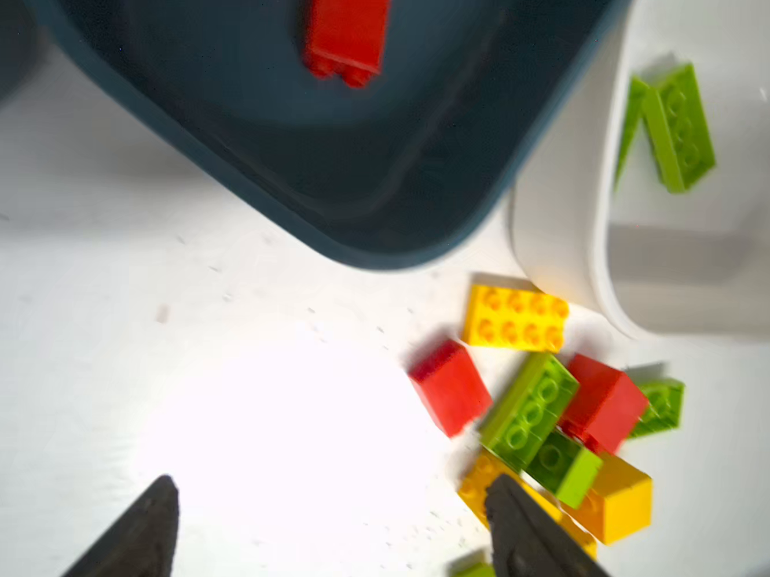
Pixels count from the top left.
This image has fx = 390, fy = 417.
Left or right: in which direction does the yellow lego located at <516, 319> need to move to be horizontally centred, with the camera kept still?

Left.

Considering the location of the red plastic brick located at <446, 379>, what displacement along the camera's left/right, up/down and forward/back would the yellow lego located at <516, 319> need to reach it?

4.4 cm left, 2.8 cm down and 1.6 cm back.

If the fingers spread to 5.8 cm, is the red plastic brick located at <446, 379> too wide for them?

No.

